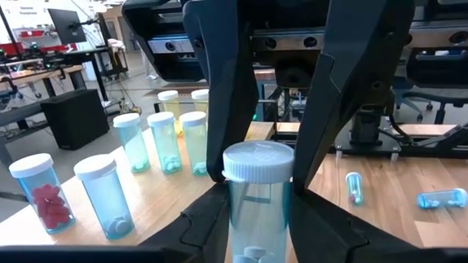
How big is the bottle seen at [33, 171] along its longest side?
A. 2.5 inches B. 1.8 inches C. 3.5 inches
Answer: A
